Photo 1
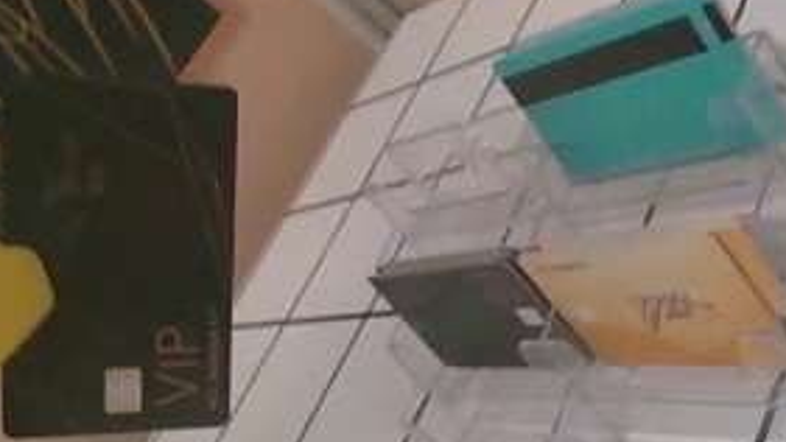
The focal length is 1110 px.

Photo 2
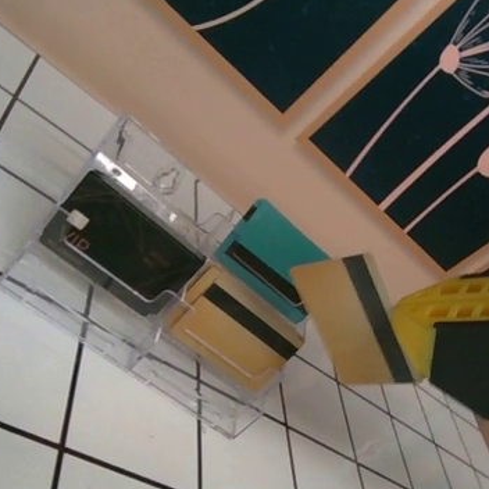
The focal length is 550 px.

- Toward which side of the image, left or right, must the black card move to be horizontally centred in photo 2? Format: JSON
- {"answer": "right"}
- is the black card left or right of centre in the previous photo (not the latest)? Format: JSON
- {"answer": "left"}
